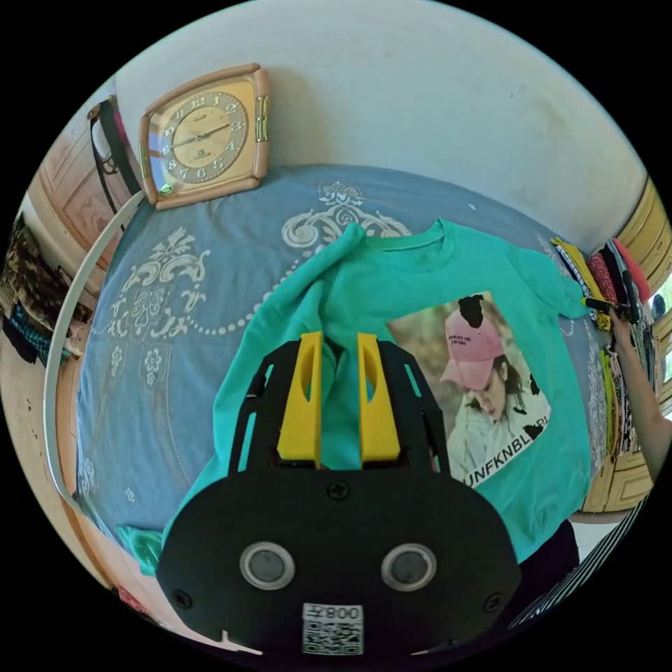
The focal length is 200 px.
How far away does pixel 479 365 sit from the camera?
24.7cm

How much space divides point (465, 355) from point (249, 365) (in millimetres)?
288

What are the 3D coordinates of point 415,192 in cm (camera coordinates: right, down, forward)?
(20.5, -40.1, 41.2)

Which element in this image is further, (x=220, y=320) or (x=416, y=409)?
(x=220, y=320)

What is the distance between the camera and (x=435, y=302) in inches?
10.92

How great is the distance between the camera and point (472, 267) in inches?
12.16

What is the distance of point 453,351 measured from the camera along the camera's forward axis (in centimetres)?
25.5

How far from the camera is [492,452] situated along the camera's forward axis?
0.201 m

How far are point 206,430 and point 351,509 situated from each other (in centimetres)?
24.2

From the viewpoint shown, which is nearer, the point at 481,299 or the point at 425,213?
the point at 481,299

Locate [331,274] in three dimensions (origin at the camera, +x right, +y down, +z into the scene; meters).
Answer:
(-0.010, -0.097, 0.273)

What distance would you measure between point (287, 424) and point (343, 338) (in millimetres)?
154

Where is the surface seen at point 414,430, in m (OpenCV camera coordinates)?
(0.029, 0.034, 0.068)

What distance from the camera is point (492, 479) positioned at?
0.186 m

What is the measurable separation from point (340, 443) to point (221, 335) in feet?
0.691

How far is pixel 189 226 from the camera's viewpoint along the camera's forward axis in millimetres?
331

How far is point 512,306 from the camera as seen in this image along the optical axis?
288 mm

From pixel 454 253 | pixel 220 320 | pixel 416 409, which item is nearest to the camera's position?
pixel 416 409

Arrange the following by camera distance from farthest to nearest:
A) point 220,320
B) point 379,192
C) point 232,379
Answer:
point 379,192 → point 220,320 → point 232,379

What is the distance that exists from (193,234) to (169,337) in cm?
24.6

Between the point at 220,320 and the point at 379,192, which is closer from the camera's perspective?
the point at 220,320

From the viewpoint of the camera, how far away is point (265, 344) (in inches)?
8.70

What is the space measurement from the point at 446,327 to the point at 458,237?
0.228 metres
